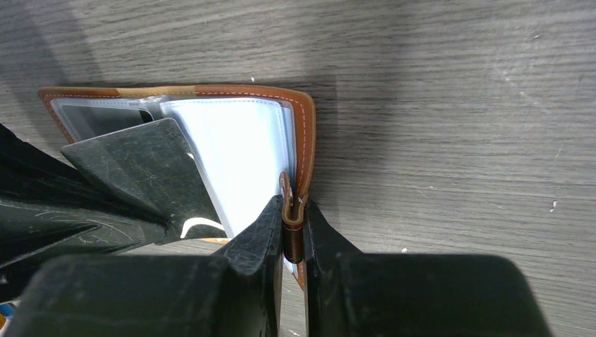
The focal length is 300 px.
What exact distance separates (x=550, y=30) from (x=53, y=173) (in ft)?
0.657

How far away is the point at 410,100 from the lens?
109 mm

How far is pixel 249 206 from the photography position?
0.162 m

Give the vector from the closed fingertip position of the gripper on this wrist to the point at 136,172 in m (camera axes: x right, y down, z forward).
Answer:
(-0.079, -0.016, 0.002)

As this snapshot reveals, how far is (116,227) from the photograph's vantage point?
0.159 metres

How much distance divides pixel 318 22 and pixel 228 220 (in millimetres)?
116

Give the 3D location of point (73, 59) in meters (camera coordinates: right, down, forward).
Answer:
(-0.113, -0.055, 0.150)

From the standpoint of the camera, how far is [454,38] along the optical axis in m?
0.094

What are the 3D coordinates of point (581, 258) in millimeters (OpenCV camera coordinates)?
(114, 36, 121)

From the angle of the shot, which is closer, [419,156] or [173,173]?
[419,156]

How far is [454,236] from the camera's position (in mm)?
136

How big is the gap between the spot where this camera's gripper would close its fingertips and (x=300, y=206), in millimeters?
27

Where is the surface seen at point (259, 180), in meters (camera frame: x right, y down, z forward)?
(-0.019, 0.005, 0.148)

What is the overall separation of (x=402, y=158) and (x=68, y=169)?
159 mm

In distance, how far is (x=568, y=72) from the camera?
89 mm

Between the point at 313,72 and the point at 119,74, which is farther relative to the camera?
the point at 119,74

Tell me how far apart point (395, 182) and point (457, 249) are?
0.046m

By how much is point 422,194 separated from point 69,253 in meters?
0.176

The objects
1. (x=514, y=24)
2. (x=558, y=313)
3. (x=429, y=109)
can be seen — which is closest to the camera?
(x=514, y=24)

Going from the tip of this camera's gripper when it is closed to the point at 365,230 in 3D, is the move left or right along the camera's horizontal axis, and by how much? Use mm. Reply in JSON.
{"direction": "right", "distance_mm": 36}

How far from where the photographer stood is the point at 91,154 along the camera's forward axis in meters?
0.138

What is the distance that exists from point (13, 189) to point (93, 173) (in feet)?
0.095

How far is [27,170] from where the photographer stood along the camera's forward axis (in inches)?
5.23

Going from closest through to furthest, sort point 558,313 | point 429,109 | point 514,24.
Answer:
point 514,24, point 429,109, point 558,313

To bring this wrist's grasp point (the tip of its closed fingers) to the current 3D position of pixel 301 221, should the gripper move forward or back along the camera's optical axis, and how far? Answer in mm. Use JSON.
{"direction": "back", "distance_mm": 34}

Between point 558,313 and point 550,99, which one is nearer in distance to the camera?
point 550,99

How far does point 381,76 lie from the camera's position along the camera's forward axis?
4.23 inches
